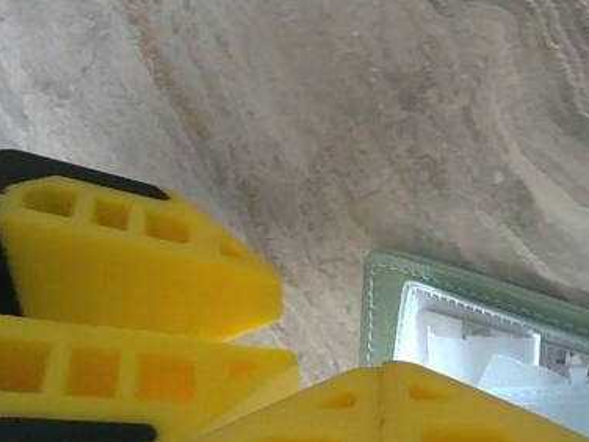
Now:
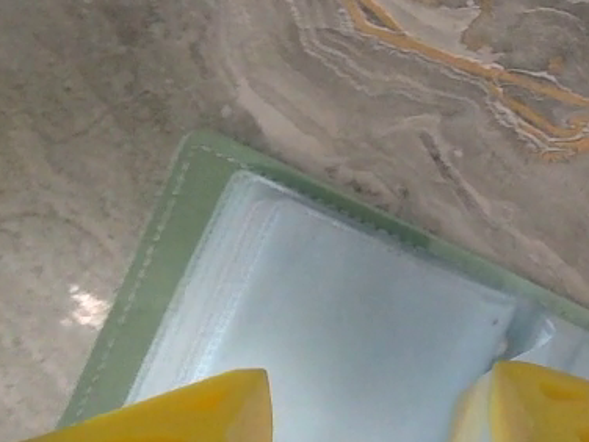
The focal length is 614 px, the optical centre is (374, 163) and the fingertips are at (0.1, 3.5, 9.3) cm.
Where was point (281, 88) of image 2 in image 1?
[554, 154]
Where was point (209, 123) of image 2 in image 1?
[481, 188]
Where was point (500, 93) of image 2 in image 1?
out of view
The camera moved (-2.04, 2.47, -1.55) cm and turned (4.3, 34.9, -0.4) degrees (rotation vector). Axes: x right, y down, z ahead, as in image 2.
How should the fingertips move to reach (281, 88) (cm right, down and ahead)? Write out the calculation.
In image 1: (554, 154)
Lens distortion: small
Without the rotation = (554, 154) rotated by (-4.3, -34.9, 0.4) degrees = (168, 202)
Disparity in y = 202 - 88 = 114 px
Pixels from centre = 202 - 163 = 39 px
Depth = (focal length * move down - pixels from centre * move ahead) / disparity = (614 * 2.47 - 39 * (-1.55)) / 114 = (1516.58 - (-60.45)) / 114 = 1577.03 / 114 = 13.8 cm
Right of the camera = (x - centre x) * depth / focal length = (281 - 374) * 13.8 / 614 = -2.1 cm
Down from the camera = (y - centre y) * depth / focal length = (88 - 163) * 13.8 / 614 = -1.7 cm
From the fingertips = (right, down, depth) - fingertips = (-2.1, -1.7, 13.8) - (0.1, 3.5, 9.3) = (-2.2, -5.2, 4.5) cm
Between the fingers? no
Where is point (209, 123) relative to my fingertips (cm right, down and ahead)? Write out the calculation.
In image 1: (481, 188)
Lens distortion: small
Without the rotation = (481, 188) rotated by (-4.3, -34.9, 0.4) degrees = (86, 240)
Disparity in x = 86 - 209 = -123 px
Pixels from centre = 86 - 374 = -288 px
Depth = (focal length * move right - pixels from centre * move ahead) / disparity = (614 * (-2.04) - (-288) * (-1.55)) / (-123) = (-1252.56 - 446.4) / (-123) = -1698.96 / (-123) = 13.8 cm
Right of the camera = (x - centre x) * depth / focal length = (209 - 374) * 13.8 / 614 = -3.7 cm
Down from the camera = (y - centre y) * depth / focal length = (123 - 163) * 13.8 / 614 = -0.9 cm
From the fingertips = (right, down, depth) - fingertips = (-3.7, -0.9, 13.8) - (0.1, 3.5, 9.3) = (-3.8, -4.4, 4.5) cm
Between the fingers? no
